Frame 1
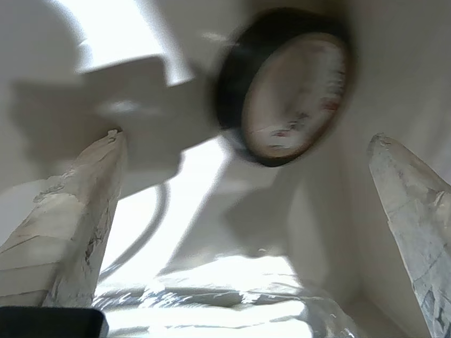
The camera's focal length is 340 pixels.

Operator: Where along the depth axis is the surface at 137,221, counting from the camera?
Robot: 5.5 inches
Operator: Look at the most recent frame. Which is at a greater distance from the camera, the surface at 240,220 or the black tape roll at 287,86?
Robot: The surface at 240,220
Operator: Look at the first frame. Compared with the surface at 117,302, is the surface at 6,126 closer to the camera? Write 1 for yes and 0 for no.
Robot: 1
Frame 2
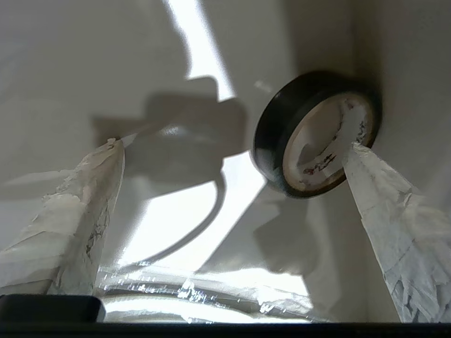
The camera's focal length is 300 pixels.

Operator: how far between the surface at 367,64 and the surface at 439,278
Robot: 4.1 inches
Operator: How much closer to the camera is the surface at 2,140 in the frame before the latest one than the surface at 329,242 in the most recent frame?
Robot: 4.6 inches
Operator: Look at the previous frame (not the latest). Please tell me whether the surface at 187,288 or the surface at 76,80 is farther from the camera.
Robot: The surface at 187,288
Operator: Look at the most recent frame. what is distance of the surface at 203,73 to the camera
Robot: 4.9 inches
